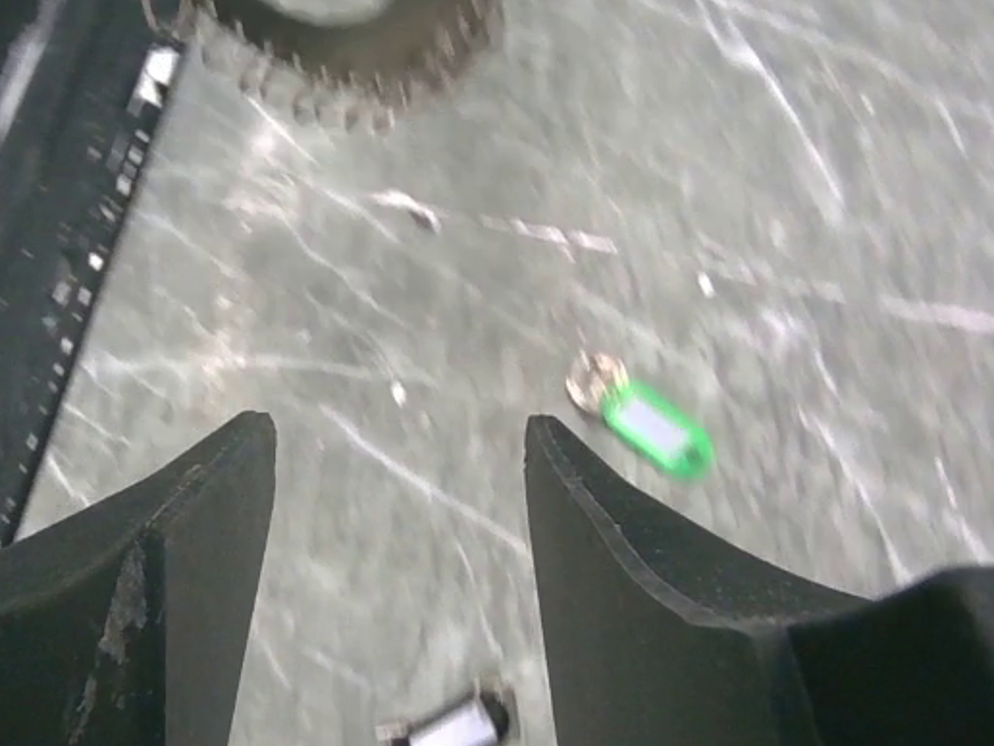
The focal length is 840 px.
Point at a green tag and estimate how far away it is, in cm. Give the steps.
Location: (646, 421)
Opposite edges: (608, 390), (706, 468)
Apparent size = sqrt((706 - 608)**2 + (468 - 390)**2) = 125 px
Physical size ~ 5.0 cm
Distance from the camera = focal length * physical size / apparent size = 840 * 5.0 / 125 = 33.6 cm
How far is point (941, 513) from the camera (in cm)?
34.0
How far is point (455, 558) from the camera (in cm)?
33.0
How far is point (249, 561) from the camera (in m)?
0.13
